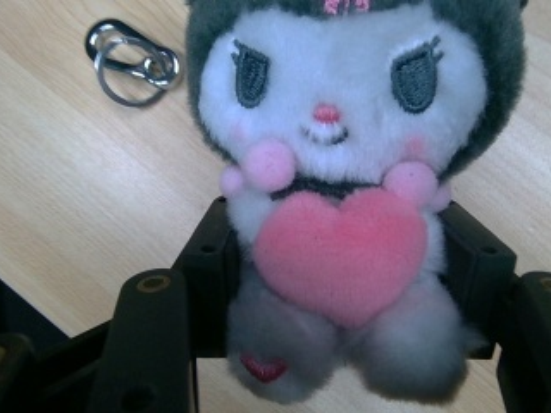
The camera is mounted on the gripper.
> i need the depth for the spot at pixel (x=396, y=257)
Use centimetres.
7.2 cm
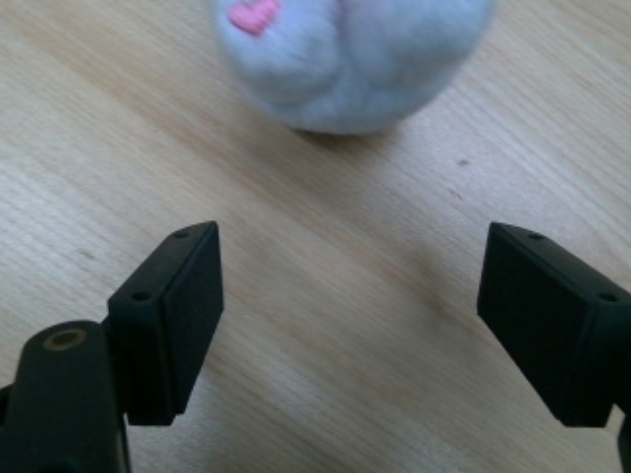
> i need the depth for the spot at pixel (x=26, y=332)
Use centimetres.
11.0 cm
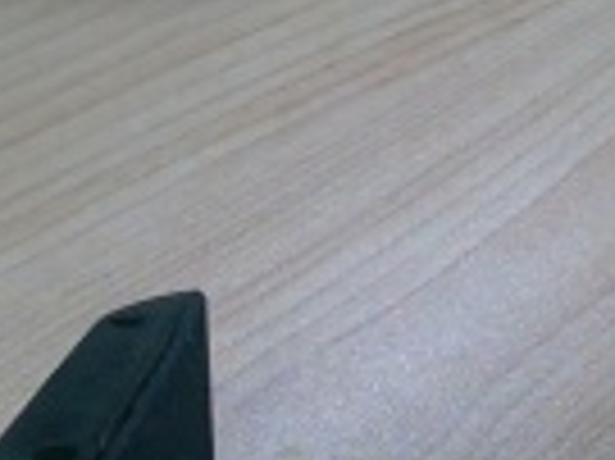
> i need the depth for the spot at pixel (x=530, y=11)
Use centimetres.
20.0 cm
